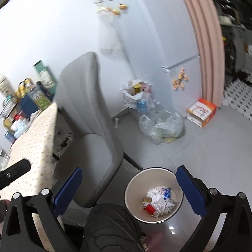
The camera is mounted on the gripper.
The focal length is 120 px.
Could you estimate how far the surface at column 160, row 100 is from the camera? Close to 1078 mm.
Is the surface at column 199, row 98 nearer than 2000 mm to the camera or not? yes
Compare the surface at column 94, row 179 with the surface at column 48, row 149: which one is closer to the camera? The surface at column 48, row 149 is closer to the camera.
what is distance of the surface at column 219, row 116 to the camera The surface at column 219, row 116 sits about 926 mm away.
